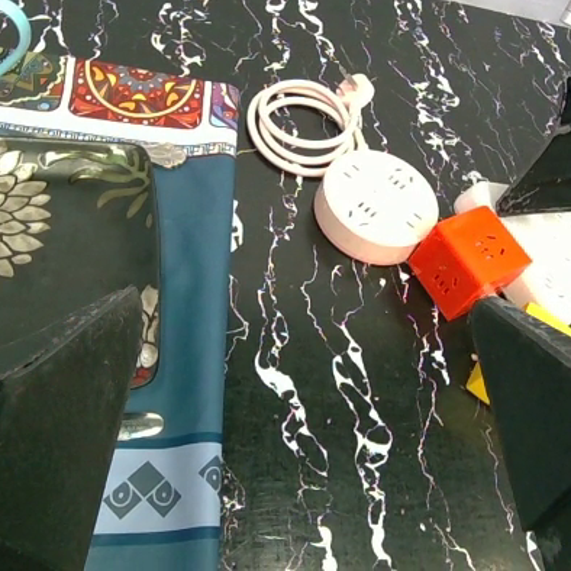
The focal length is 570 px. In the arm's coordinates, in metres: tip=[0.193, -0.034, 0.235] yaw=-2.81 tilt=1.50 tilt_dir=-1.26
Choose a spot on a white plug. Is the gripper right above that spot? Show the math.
White plug: at (376, 207)
Going straight down, the gripper lands at: (211, 481)
Offset right in the image ≈ 0.105 m
Offset up in the image ≈ 0.211 m
Image right, in the arm's axes = (cos(yaw), sin(yaw)) = (cos(-2.81), sin(-2.81)) = (-0.946, -0.326)
Image up, in the arm's axes = (-sin(yaw), cos(yaw)) = (0.326, -0.946)
Move = offset right × image right + offset up × image up = 0.105 × (-0.946, -0.326) + 0.211 × (0.326, -0.946) = (-0.031, -0.234) m
New position = tip + move = (0.193, -0.034) + (-0.031, -0.234) = (0.162, -0.268) m
Distance to move = √((-0.031)² + (-0.234)²) = 0.236 m
Lined up (within 0.02 m)? 0.236 ≥ 0.02, so no
